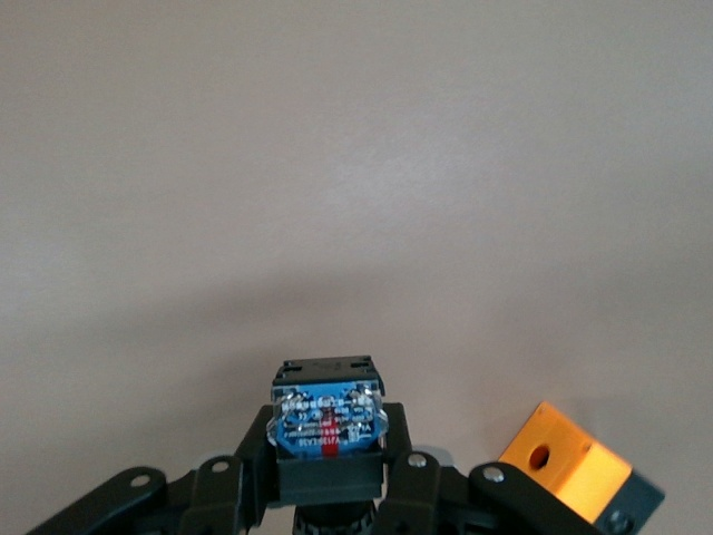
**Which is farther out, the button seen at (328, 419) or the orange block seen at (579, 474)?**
the orange block

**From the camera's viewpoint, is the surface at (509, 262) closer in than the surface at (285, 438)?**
no

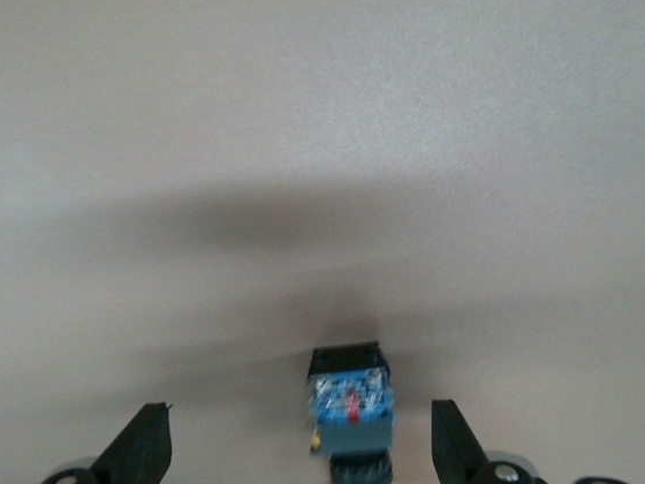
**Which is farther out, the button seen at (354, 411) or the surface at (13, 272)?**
the surface at (13, 272)

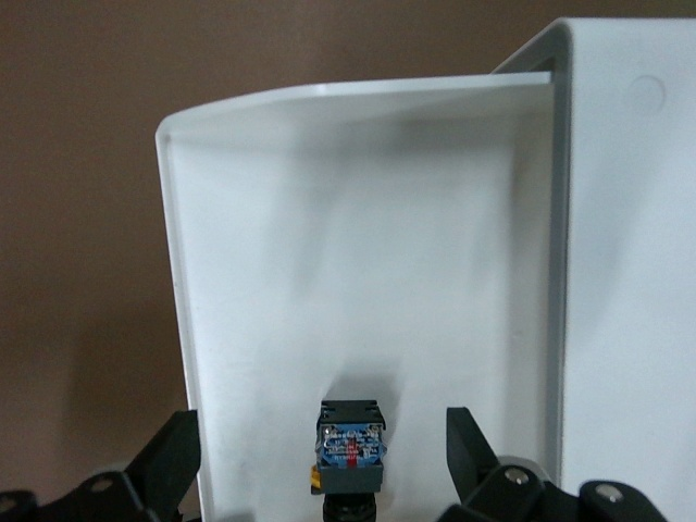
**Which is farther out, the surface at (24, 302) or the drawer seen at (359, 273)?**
the surface at (24, 302)

